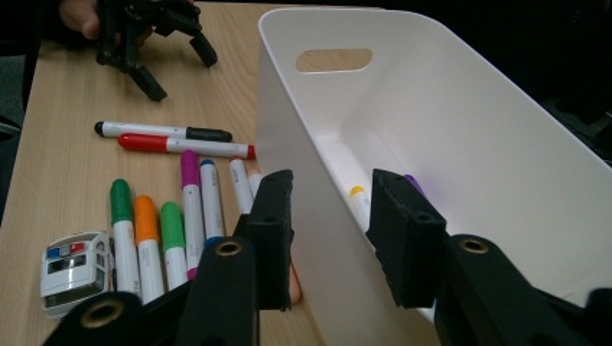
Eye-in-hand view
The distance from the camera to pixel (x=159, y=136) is 31.6 cm.
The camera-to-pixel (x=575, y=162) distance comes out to 21.4 cm.
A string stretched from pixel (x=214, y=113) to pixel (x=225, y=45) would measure 15.2 cm.
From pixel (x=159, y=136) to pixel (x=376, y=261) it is 27.4 cm.
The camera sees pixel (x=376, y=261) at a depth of 11.6 cm.
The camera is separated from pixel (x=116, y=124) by 31.6 cm.
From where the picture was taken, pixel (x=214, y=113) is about 37.5 cm away.
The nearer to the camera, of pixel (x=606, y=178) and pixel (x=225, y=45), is pixel (x=606, y=178).
